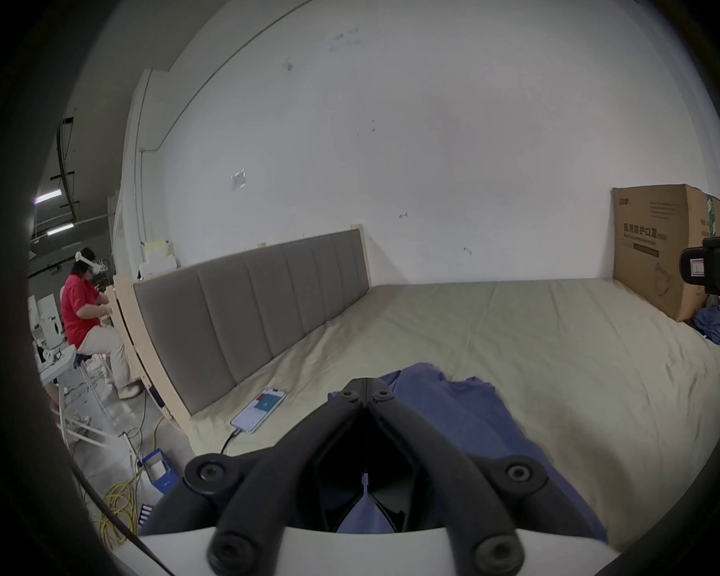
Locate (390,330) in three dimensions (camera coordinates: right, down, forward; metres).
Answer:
(0.105, 0.146, 0.754)

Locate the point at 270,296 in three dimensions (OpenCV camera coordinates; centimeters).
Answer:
(-28.7, 2.9, 68.1)

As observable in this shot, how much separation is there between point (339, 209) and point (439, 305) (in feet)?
2.824

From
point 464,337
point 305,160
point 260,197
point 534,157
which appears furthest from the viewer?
point 260,197

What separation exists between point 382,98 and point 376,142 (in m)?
0.301

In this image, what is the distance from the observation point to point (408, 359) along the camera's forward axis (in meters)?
0.569

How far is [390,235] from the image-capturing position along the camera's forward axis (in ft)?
4.134

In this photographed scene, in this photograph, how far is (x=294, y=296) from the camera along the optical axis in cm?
77.4

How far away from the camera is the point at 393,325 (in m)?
0.784

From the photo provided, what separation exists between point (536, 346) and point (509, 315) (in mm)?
212

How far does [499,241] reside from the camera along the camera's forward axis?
1003 millimetres

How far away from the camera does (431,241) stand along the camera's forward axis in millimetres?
1169

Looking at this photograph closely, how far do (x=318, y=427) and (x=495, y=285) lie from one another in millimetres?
1137

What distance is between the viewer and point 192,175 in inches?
75.52

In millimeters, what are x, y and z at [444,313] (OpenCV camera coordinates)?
(316, 96, 802)

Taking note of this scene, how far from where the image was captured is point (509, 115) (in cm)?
74.6

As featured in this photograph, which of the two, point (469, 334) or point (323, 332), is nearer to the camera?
point (469, 334)

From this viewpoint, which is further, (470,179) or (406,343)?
(470,179)

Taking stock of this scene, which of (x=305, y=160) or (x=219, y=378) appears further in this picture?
(x=305, y=160)

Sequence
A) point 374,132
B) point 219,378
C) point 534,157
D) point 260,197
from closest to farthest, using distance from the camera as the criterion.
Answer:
point 219,378 → point 534,157 → point 374,132 → point 260,197

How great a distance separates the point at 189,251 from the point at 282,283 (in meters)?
2.553

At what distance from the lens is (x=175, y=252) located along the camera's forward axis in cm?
255.7

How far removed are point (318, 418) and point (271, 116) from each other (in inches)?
78.63
